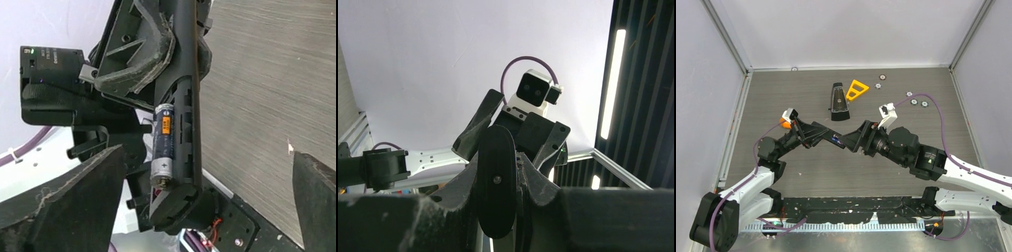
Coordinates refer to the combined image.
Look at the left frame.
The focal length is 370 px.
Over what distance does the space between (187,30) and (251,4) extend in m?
0.453

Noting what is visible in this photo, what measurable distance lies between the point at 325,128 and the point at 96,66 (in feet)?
0.978

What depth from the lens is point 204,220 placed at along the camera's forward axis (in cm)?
53.1

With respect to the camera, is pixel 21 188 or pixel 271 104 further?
pixel 271 104

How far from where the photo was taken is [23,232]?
0.253 ft

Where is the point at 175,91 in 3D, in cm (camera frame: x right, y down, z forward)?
(0.4, -1.6, 17.3)

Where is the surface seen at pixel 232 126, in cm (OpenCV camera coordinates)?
(10.5, 0.1, 57.4)

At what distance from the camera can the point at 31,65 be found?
31.8 centimetres

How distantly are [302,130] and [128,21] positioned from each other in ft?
0.965

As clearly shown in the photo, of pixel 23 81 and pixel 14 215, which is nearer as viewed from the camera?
pixel 14 215

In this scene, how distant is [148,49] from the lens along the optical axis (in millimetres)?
209

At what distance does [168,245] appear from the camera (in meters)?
0.641

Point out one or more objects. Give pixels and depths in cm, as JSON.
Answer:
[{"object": "remote", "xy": [185, 85], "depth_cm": 17.0}]

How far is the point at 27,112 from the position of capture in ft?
1.111

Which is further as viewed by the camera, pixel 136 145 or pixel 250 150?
pixel 250 150

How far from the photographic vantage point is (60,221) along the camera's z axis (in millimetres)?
94

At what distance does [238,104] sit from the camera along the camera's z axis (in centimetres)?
57.6

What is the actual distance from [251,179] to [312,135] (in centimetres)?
11.3
